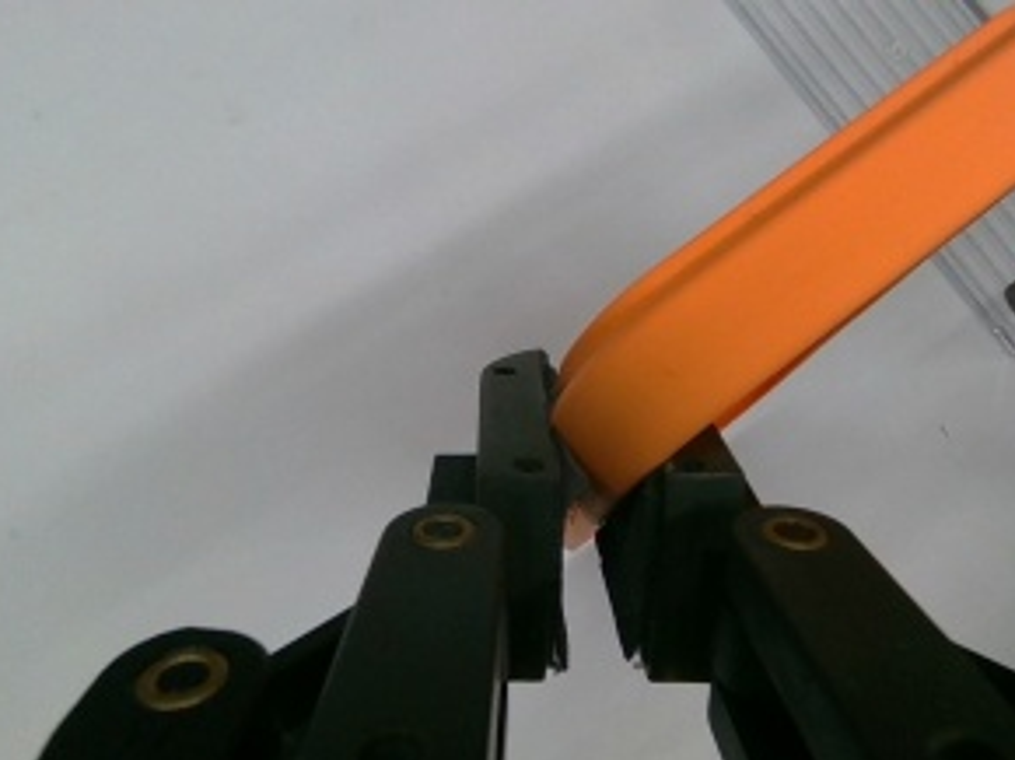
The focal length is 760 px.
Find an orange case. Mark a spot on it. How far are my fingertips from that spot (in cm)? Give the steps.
Where the fingertips would meet: pixel (593, 471), depth ~ 11.4 cm
Orange case: pixel (701, 337), depth ~ 8.8 cm
Forward = object depth - fingertip depth = 8.8 - 11.4 = -2.6 cm
Right of the fingertips ~ 1.0 cm
Down from the fingertips ~ -1.7 cm
Total distance = sqrt(forward**2 + right**2 + down**2) = sqrt((-2.6)**2 + 1.0**2 + (-1.7)**2) = 3.3 cm
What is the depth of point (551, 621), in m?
0.084
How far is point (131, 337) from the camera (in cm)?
24.4
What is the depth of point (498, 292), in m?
0.263
